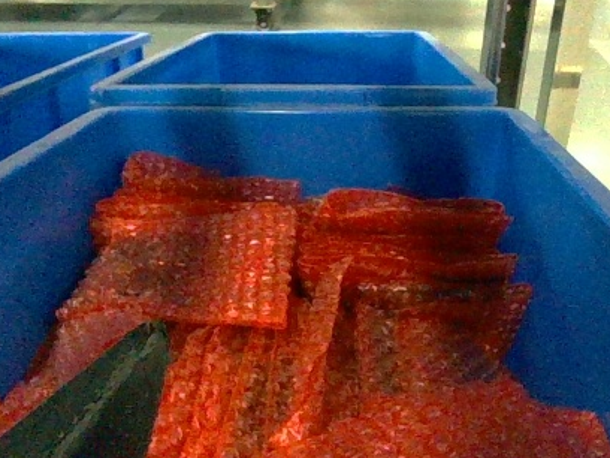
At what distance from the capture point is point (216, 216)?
43.3 cm

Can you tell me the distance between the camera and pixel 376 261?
39.4 centimetres

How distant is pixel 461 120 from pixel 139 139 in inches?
10.30

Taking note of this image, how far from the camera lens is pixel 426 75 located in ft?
2.585

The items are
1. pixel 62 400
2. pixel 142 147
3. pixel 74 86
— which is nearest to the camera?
pixel 62 400

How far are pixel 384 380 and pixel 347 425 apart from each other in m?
0.080

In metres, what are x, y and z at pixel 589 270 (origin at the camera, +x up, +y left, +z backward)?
(-0.021, -0.142, -0.291)

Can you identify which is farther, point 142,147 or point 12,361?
point 142,147

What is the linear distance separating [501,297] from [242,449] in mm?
204

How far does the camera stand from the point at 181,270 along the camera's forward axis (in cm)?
38.9

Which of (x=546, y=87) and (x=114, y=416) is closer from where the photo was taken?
(x=114, y=416)

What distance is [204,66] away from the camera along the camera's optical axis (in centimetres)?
83.3

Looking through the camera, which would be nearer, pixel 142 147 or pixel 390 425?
pixel 390 425

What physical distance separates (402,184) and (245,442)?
0.286 meters

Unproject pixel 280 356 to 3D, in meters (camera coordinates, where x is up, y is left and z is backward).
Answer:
(-0.068, 0.013, -0.328)

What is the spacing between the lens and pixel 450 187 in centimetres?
50.2

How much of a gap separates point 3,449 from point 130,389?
0.018 meters

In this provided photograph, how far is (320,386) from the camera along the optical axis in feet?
0.970

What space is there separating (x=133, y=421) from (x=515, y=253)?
0.364m

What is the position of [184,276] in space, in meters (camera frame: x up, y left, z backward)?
(-0.029, 0.074, -0.384)

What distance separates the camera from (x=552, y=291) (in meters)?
0.342

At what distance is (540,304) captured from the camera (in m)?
0.360

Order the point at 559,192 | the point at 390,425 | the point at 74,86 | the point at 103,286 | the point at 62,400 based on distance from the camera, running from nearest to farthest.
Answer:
the point at 62,400 → the point at 390,425 → the point at 559,192 → the point at 103,286 → the point at 74,86
